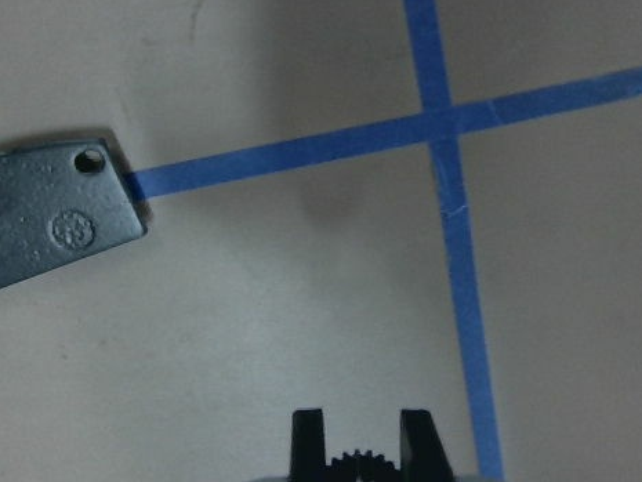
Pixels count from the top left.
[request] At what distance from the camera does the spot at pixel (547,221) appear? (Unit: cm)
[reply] 23.1 cm
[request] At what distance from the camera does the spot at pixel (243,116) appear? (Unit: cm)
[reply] 20.9 cm
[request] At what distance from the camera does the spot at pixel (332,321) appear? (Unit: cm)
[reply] 23.7 cm
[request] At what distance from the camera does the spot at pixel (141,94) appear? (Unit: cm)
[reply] 20.4 cm
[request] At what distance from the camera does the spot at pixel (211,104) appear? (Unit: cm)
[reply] 20.7 cm
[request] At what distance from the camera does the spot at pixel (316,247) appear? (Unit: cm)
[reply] 22.6 cm
